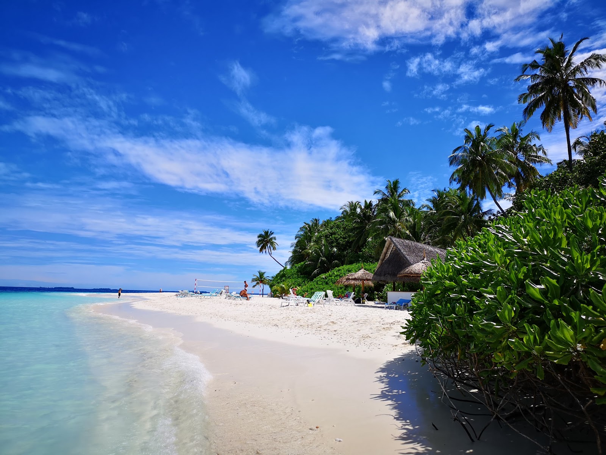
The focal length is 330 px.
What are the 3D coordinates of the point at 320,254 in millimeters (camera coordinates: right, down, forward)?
(1720, 2740, 32656)

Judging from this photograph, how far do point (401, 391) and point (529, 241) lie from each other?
3010 mm

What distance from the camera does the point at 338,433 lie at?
340cm

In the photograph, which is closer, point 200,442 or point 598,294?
point 598,294

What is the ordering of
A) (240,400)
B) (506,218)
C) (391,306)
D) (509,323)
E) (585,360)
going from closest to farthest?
(585,360)
(509,323)
(506,218)
(240,400)
(391,306)

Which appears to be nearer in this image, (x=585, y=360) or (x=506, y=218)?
(x=585, y=360)

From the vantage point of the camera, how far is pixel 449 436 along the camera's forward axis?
3123 mm

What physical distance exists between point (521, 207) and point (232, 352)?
60.4ft

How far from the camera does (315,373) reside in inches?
219

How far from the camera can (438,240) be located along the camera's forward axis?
1246 inches

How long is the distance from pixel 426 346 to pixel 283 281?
32.4m

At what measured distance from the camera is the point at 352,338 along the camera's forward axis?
8.37 meters

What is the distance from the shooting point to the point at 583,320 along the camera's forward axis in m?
1.74

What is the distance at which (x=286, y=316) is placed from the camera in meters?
13.7

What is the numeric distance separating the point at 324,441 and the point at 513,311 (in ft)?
7.48

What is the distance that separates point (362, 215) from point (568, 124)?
55.8 feet

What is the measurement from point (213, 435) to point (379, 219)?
85.6ft

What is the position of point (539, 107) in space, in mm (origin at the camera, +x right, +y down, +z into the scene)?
(14864, -7557, 20562)

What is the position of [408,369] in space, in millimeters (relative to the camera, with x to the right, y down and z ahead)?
(1747, 2334, 5398)

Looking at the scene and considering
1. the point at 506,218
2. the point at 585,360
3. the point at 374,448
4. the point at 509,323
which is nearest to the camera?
the point at 585,360

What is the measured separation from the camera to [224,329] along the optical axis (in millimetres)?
11469

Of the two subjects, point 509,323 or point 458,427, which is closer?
point 509,323

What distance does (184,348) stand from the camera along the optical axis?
8.65 meters
